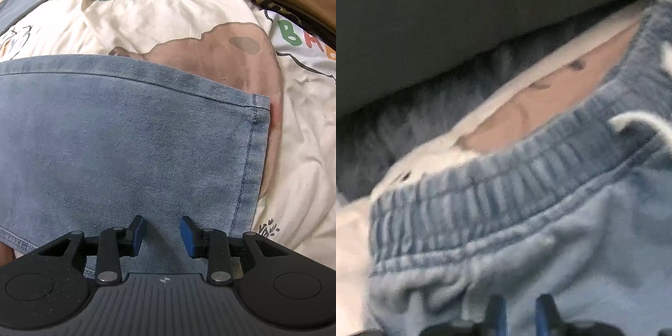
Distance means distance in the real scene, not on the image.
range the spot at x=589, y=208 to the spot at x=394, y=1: 6 inches.
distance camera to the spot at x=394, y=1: 9 inches.
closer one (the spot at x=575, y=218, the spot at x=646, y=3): The spot at x=575, y=218.
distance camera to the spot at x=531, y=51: 12 inches.
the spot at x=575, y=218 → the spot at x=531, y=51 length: 6 inches.
